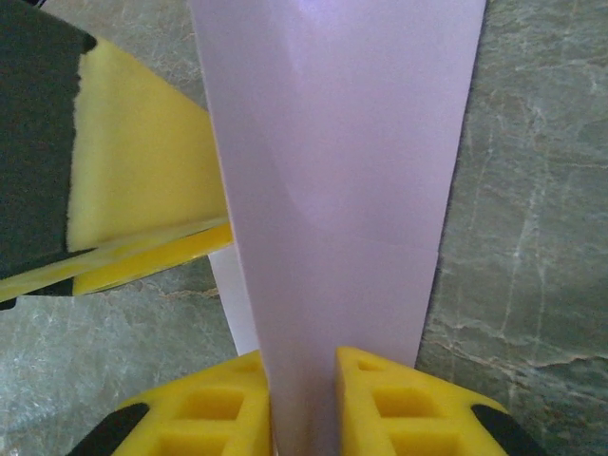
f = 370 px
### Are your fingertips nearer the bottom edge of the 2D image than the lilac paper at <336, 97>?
Yes.

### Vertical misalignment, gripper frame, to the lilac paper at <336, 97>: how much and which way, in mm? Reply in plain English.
Looking through the wrist camera, the vertical separation between the gripper's forward line and the lilac paper at <336, 97> is 57 millimetres up.

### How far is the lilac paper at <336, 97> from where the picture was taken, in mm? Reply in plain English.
The estimated depth of the lilac paper at <336, 97> from the camera is 122 millimetres.

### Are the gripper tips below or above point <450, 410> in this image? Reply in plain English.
The gripper tips appear above point <450, 410> in the image.

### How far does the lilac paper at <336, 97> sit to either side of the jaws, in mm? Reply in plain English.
Taken left-right from the claw, the lilac paper at <336, 97> is located 9 millimetres to the right.

